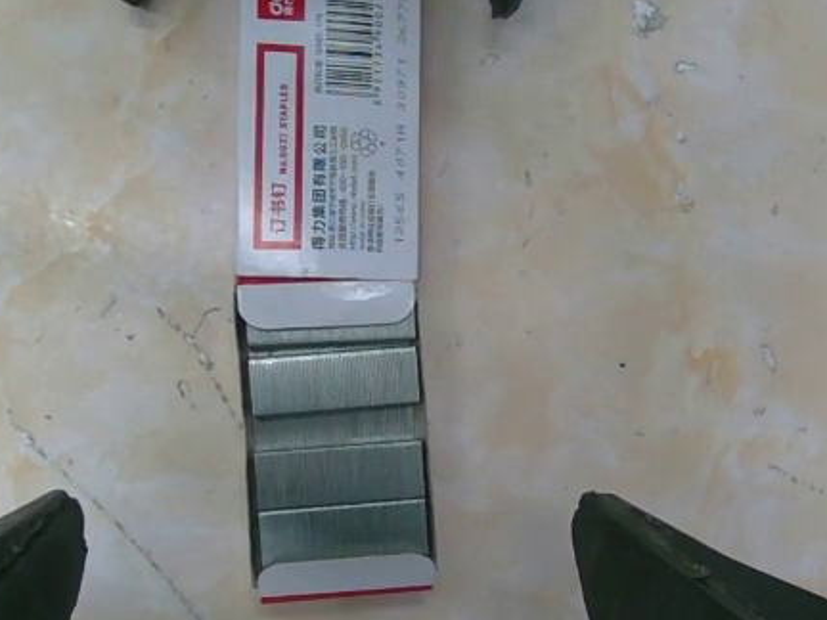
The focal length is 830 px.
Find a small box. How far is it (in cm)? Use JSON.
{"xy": [339, 502], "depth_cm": 17.8}
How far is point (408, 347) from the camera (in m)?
0.178
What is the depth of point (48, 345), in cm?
18.1
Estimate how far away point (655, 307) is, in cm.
19.4
